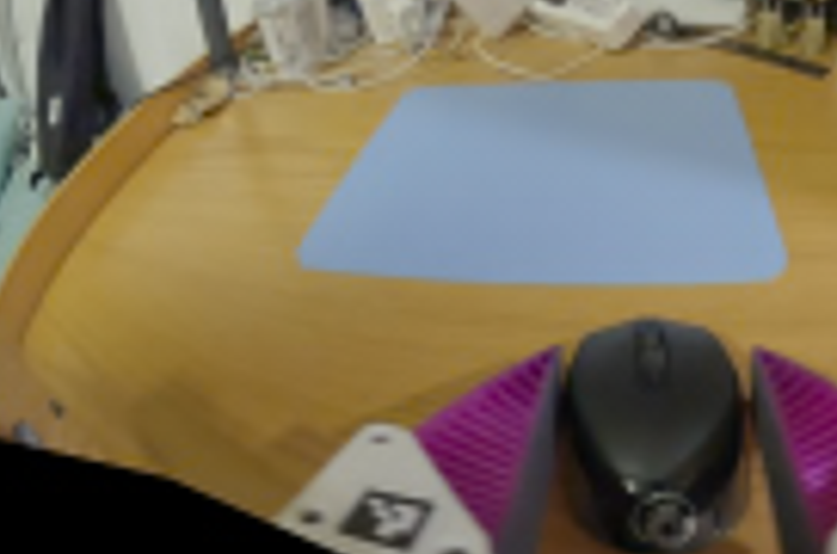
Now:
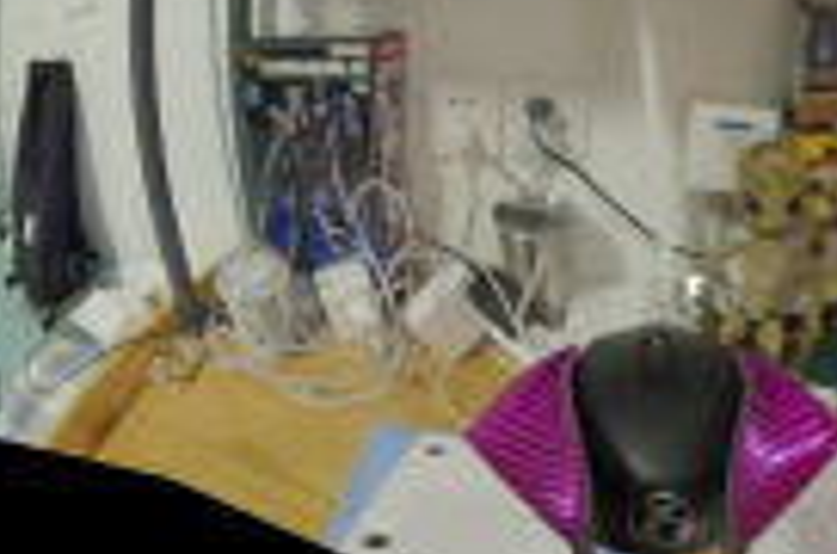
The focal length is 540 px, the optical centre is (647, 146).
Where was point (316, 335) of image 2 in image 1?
[353, 45]
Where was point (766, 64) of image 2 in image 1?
out of view
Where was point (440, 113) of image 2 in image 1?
out of view
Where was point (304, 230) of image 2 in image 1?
out of view
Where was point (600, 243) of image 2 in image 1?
out of view
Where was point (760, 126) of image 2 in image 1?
out of view
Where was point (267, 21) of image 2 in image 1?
out of view
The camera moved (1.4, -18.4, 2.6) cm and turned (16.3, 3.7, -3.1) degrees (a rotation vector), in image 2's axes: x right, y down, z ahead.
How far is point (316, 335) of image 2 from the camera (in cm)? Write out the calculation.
In image 1: (353, 45)
Lens distortion: too large to triangulate
Depth ≈ 47.6 cm
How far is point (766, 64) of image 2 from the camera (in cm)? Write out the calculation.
In image 1: out of view, so can't triangulate
Depth ≈ 56.6 cm
